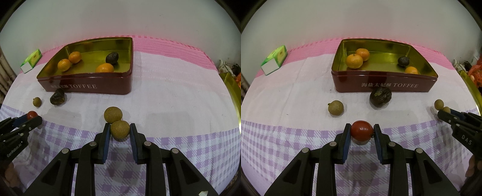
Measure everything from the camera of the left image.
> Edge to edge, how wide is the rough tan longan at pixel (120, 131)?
2.4 centimetres
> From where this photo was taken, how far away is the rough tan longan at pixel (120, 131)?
10.7 centimetres
